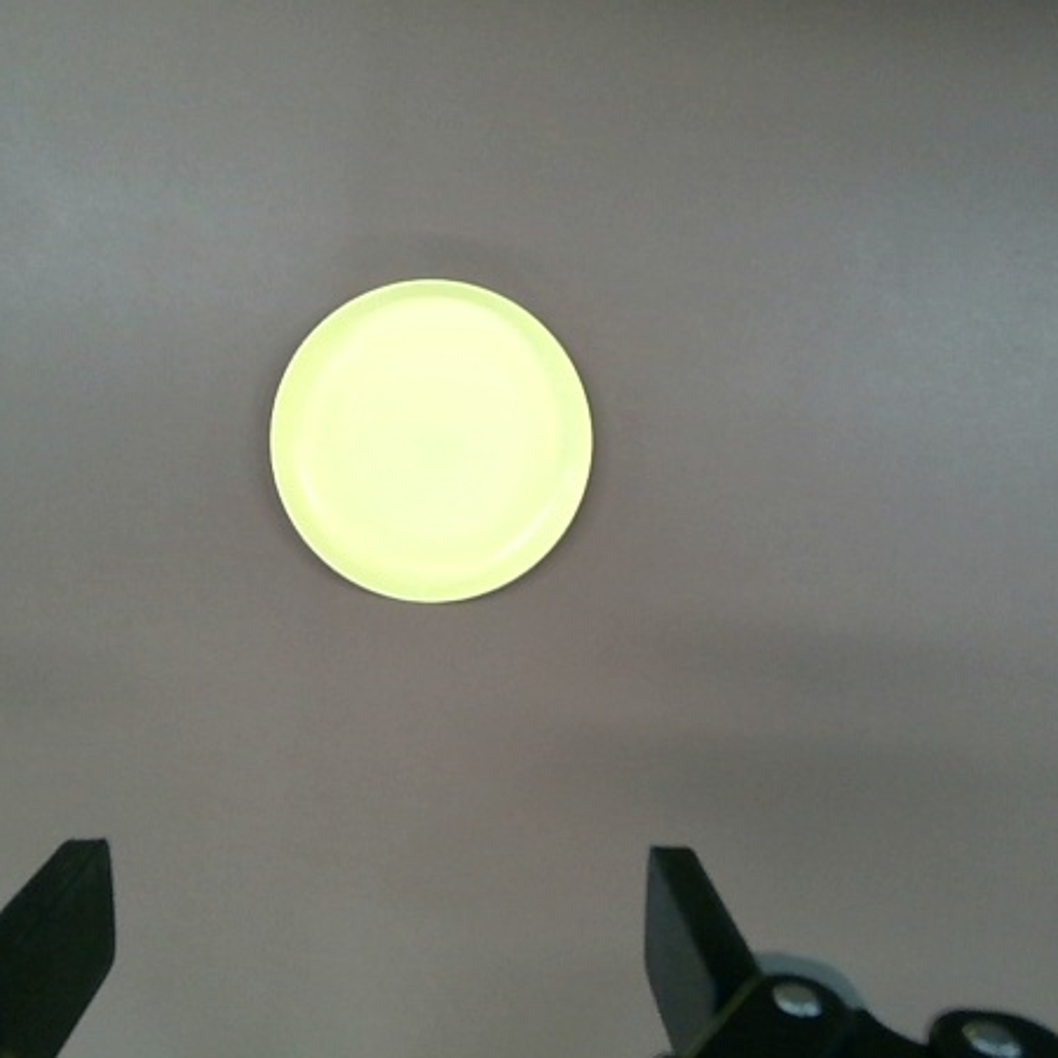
camera range to the yellow plate located at column 430, row 416 ... 0.532 m
width across the yellow plate located at column 430, row 416 ... 0.185 m
